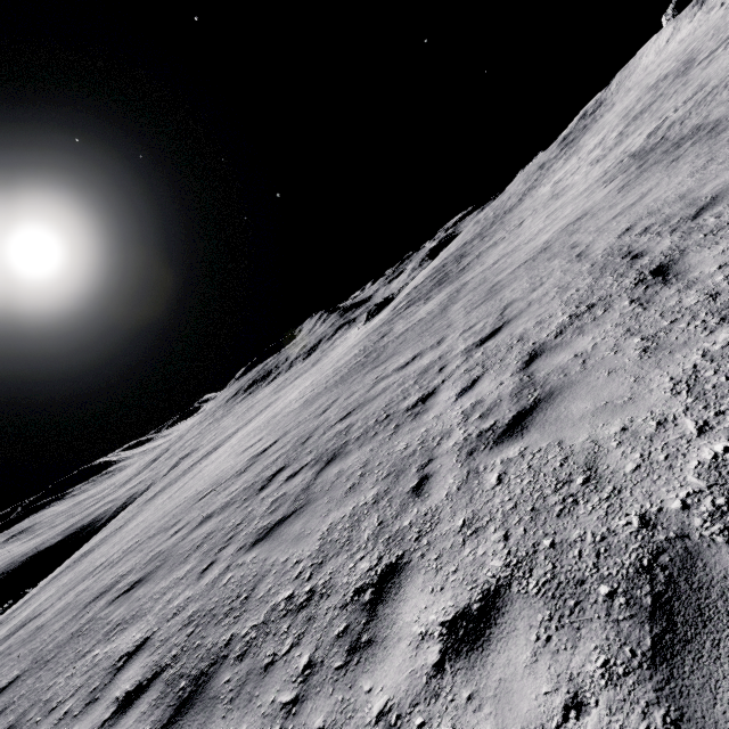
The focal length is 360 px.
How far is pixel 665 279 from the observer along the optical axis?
506cm

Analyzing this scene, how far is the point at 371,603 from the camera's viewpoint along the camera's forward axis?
3195 millimetres

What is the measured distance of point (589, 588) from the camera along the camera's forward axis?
2.18 m

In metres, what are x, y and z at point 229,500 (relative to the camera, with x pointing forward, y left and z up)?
(9.01, 3.34, -3.36)

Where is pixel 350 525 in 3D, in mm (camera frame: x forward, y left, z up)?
(4559, 178, -2016)

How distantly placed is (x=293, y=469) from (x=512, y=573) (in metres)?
6.18

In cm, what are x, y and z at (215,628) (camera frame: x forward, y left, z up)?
(429, 175, -310)

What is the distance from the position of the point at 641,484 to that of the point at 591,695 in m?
1.39

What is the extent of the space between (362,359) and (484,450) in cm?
1328

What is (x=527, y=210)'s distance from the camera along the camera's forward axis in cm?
3219

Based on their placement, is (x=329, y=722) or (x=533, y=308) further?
(x=533, y=308)

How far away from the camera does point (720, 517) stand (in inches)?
81.6

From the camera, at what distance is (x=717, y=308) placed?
12.4 feet

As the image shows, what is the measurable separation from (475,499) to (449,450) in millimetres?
1200

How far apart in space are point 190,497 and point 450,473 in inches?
450

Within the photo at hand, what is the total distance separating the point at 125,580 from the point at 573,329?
1037 centimetres

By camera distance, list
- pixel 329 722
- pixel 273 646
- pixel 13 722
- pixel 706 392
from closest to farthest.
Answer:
pixel 329 722 → pixel 706 392 → pixel 273 646 → pixel 13 722

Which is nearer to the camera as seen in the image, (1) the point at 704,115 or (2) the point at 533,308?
(2) the point at 533,308

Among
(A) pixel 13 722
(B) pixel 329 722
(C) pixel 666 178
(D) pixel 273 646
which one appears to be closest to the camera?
(B) pixel 329 722

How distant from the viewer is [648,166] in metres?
13.1

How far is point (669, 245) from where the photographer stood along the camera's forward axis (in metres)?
6.02

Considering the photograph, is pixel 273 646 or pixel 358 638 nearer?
pixel 358 638

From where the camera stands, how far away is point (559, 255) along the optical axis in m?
10.5
